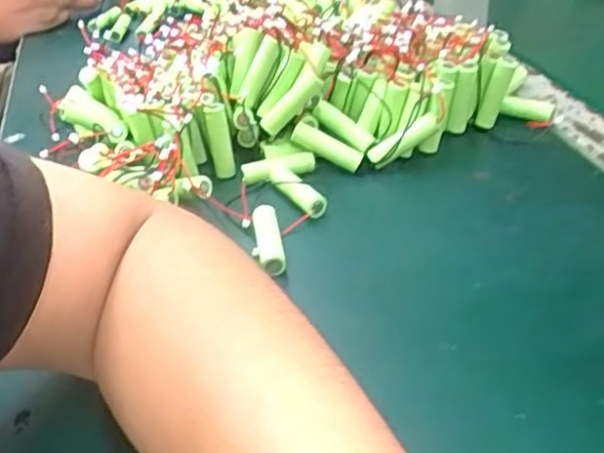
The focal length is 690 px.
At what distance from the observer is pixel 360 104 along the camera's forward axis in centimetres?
48.9

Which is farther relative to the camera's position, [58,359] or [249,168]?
[249,168]

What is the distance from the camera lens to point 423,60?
0.495m

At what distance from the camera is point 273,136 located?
0.477 metres

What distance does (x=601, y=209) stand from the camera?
426 mm

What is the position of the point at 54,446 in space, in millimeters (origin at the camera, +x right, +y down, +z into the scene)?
(-110, 98, 303)

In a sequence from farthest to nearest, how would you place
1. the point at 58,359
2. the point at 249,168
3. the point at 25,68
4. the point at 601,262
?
the point at 25,68 > the point at 249,168 > the point at 601,262 > the point at 58,359

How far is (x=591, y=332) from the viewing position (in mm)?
345

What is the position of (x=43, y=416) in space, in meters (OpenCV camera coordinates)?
(-0.119, 0.087, 0.314)

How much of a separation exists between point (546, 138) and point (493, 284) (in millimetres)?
175

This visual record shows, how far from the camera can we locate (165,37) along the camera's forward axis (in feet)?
1.714

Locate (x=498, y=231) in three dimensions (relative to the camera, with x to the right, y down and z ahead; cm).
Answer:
(11.9, 0.3, 42.6)

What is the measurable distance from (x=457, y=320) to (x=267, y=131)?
7.59 inches

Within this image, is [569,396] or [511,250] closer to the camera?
[569,396]

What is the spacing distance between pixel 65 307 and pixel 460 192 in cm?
28.6

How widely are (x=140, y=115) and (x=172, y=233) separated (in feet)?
0.621

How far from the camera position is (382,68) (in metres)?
0.485

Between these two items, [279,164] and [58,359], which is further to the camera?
[279,164]

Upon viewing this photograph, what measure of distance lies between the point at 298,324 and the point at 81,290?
0.272ft

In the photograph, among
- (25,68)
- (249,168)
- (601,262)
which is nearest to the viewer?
(601,262)

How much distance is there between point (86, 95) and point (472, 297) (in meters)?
0.345

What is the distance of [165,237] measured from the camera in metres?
0.285

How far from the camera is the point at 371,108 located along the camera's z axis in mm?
484
